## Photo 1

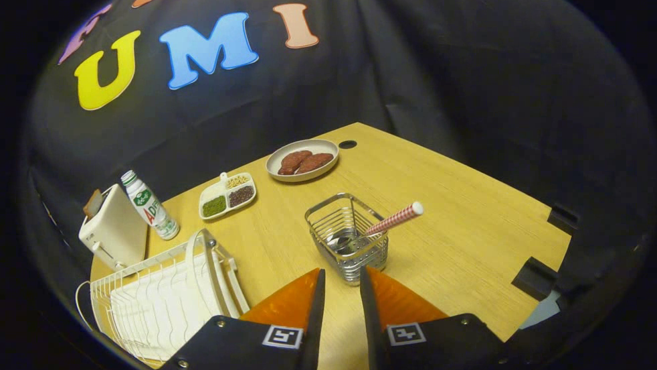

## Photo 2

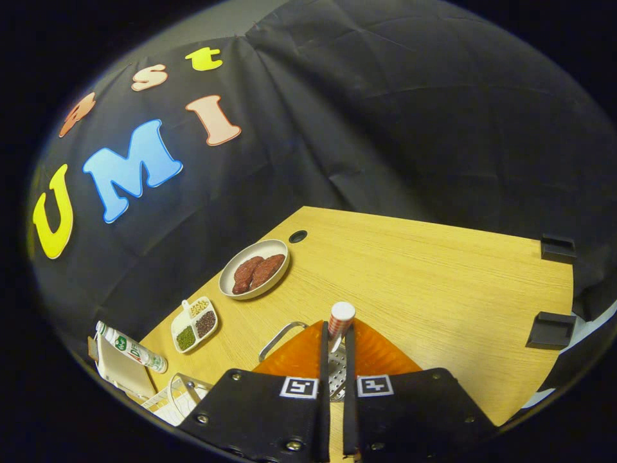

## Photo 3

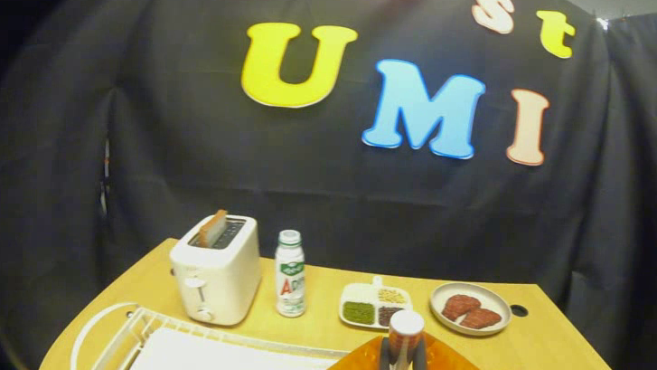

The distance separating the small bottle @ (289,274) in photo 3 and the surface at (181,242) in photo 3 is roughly 20.8 cm.
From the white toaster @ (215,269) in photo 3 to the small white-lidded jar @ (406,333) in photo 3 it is 39.5 cm.
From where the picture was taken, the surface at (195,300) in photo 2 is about 43.1 cm away.
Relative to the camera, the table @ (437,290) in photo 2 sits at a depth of 22.7 cm.
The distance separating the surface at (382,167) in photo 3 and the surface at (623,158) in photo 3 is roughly 89.3 cm.
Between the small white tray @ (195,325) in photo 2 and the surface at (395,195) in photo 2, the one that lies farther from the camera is the surface at (395,195) in photo 2.
